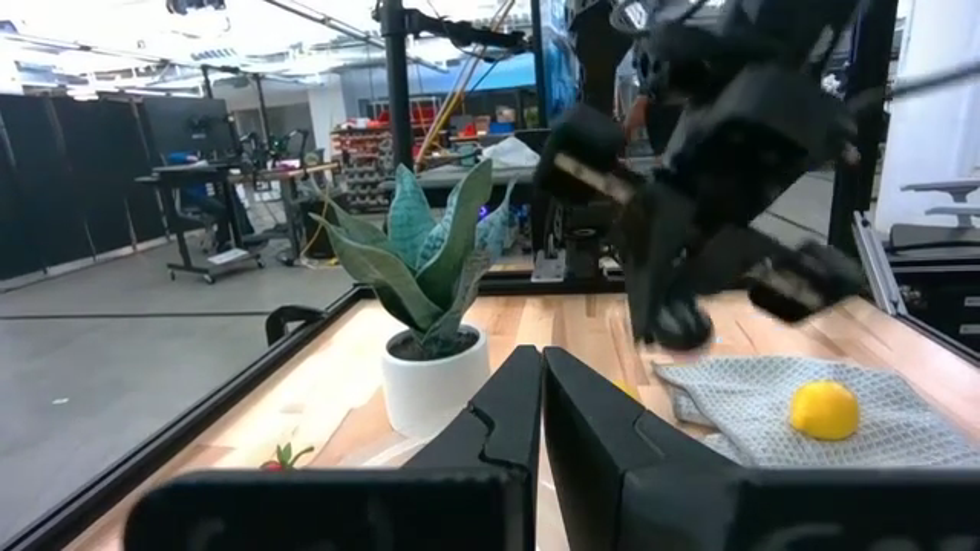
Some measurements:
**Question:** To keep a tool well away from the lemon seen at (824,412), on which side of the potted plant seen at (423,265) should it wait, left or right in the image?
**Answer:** Left.

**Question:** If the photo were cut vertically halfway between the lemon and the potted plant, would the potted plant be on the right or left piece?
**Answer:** Left.

